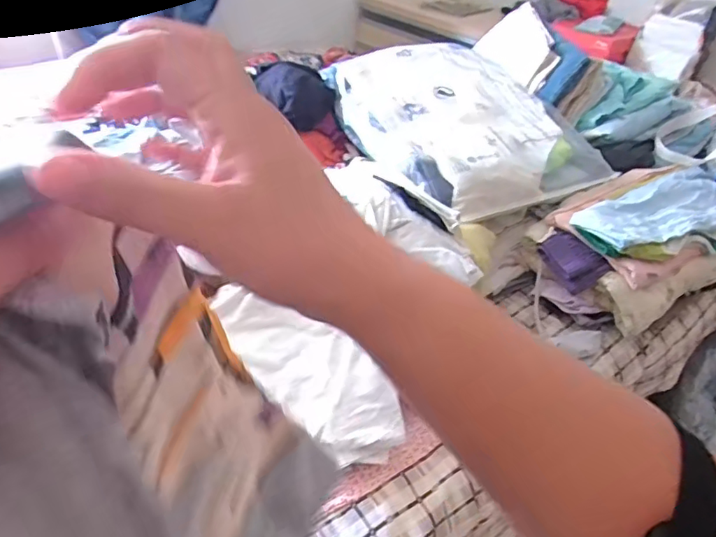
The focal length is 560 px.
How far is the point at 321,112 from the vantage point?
1.22 metres

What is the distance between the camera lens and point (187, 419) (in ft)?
1.05

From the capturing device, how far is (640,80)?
1145mm

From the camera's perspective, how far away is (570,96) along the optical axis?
1.08 m

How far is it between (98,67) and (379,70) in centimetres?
107.9

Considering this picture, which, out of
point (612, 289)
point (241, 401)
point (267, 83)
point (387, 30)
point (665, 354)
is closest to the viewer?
point (241, 401)

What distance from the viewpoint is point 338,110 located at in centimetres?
121.3

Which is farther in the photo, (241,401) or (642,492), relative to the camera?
(241,401)

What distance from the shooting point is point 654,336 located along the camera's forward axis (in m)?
0.97

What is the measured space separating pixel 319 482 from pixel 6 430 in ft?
0.92

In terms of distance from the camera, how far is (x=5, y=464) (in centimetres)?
20.9

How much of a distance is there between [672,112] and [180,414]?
46.81 inches

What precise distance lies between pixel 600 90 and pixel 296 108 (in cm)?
62.2

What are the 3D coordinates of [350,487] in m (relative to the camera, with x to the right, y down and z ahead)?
(-0.008, 0.266, 0.682)

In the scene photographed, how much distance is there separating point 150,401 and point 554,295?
0.81 m

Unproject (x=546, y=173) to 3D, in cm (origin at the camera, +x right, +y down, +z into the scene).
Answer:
(34.7, -17.6, 100.2)

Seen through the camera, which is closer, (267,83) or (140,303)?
(140,303)

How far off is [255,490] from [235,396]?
0.09m

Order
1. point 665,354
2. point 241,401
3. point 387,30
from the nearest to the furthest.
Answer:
1. point 241,401
2. point 665,354
3. point 387,30

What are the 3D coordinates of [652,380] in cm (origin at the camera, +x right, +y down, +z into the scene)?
(53.2, 20.2, 97.3)

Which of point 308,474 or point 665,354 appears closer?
point 308,474

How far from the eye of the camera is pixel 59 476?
220 mm

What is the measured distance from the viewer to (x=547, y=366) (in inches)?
8.69
